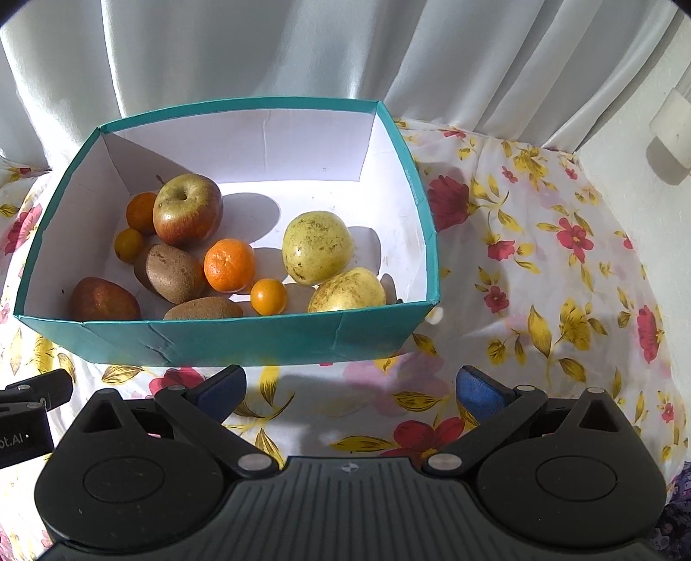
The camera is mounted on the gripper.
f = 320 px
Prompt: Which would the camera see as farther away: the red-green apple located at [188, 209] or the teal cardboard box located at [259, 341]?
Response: the red-green apple

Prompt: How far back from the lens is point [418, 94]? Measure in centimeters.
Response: 36.1 cm

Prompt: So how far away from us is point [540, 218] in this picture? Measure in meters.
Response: 0.365 m

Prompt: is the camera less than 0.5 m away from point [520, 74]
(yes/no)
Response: yes

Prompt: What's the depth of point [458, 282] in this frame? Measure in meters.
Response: 0.301 m

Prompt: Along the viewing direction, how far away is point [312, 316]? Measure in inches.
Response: 6.1 in

